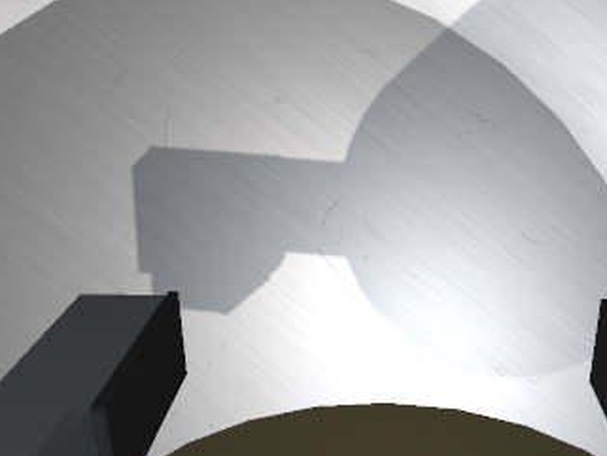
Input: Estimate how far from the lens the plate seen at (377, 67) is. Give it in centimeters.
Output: 10.5 cm
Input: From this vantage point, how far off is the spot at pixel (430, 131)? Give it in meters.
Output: 0.106 m
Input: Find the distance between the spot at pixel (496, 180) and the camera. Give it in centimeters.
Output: 10.6 cm
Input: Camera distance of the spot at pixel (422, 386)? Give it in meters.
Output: 0.122 m
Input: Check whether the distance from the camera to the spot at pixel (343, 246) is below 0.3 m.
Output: Yes
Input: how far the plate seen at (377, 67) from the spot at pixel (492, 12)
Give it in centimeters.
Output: 2.1 cm
